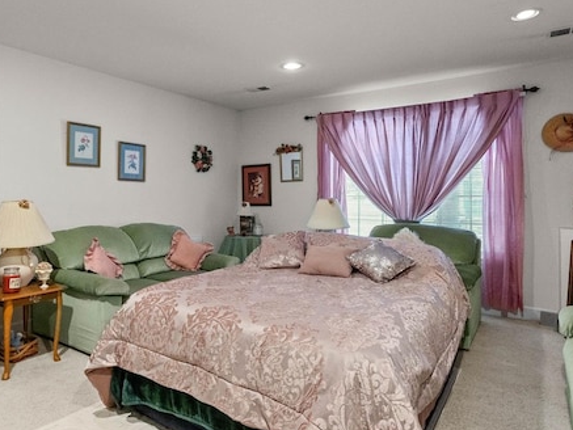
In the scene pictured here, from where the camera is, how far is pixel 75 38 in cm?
293

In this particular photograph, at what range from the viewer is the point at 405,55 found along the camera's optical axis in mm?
3627

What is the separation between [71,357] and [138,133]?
8.04 ft

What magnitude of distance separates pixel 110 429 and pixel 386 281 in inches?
76.4

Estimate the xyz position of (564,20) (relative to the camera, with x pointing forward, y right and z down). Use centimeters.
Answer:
(303, 195, -139)

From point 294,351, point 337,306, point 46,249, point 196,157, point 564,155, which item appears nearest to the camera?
point 294,351

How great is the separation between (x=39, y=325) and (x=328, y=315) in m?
2.62

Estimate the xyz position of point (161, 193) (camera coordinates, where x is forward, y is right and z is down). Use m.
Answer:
(4.59, -1.52, -0.26)

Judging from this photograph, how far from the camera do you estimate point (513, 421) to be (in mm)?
2335

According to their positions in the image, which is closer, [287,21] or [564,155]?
[287,21]

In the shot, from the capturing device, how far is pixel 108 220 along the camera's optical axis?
395 centimetres

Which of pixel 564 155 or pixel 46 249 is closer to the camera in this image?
pixel 46 249

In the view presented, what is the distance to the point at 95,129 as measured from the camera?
3749 mm

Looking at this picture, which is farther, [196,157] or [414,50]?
[196,157]

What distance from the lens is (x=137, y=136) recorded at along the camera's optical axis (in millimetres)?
4233

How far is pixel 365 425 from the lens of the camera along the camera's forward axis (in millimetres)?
1495

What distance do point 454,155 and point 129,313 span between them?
359cm

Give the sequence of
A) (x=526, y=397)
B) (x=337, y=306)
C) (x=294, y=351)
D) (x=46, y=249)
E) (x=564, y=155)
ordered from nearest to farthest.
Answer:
(x=294, y=351)
(x=337, y=306)
(x=526, y=397)
(x=46, y=249)
(x=564, y=155)

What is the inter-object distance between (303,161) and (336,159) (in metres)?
0.47

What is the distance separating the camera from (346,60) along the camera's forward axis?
3.72 meters

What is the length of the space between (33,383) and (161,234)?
1.94 metres

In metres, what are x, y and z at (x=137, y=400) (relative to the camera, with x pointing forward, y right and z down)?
(2.11, -0.83, 1.02)

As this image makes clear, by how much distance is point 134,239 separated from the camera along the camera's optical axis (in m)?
3.89
